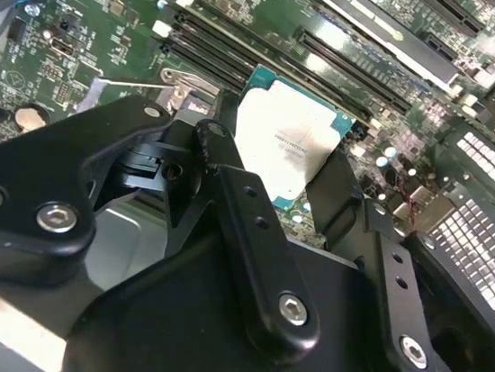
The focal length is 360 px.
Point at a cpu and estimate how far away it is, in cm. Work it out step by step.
Position in the image: (288, 149)
Edge pixels: (239, 104), (320, 166)
Span in the image = sqrt((320 - 239)^2 + (166 - 104)^2) = 102 px
Actual span ≈ 4.2 cm
Depth = focal length * actual span / span in the image = 360 * 4.2 / 102 = 14.8 cm
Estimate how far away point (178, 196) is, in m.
0.107
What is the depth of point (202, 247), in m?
0.075
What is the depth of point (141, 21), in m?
0.219
